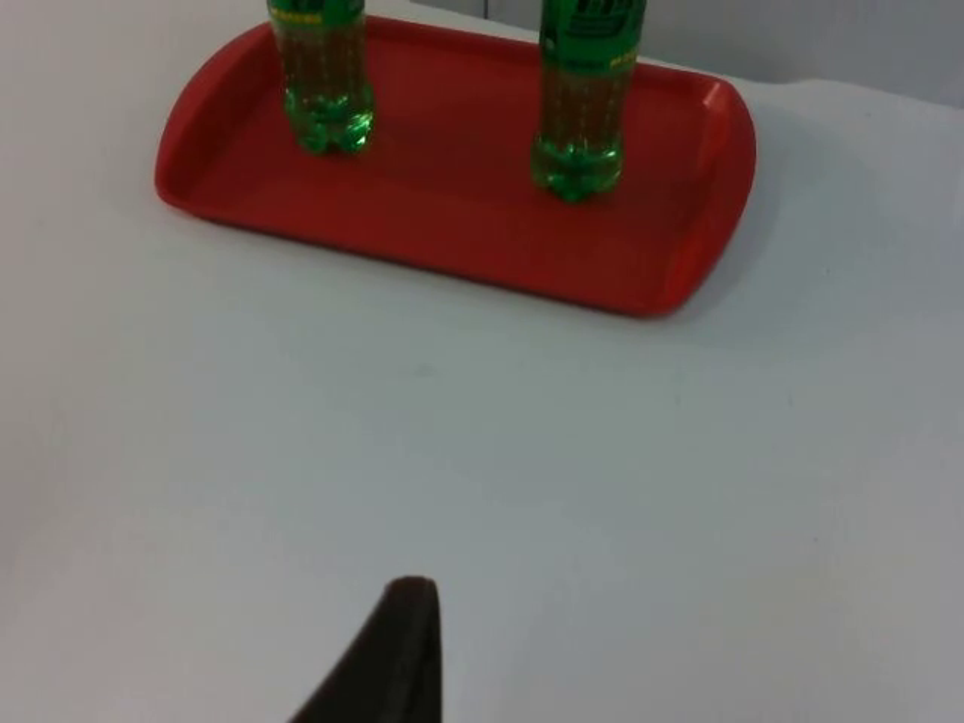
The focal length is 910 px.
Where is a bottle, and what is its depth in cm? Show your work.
Location: (588, 36)
Endpoints: (543, 95), (624, 102)
Span in pixels = √((624 - 543)² + (102 - 95)²) = 81 px
Actual span ≈ 5.0 cm
Distance = focal length · actual span / span in pixels = 910 · 5.0 / 81 = 56.2 cm
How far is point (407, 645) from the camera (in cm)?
9.4
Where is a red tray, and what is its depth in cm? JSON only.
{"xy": [440, 196], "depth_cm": 60.9}
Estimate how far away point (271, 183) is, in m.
0.613
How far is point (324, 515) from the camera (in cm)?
45.1
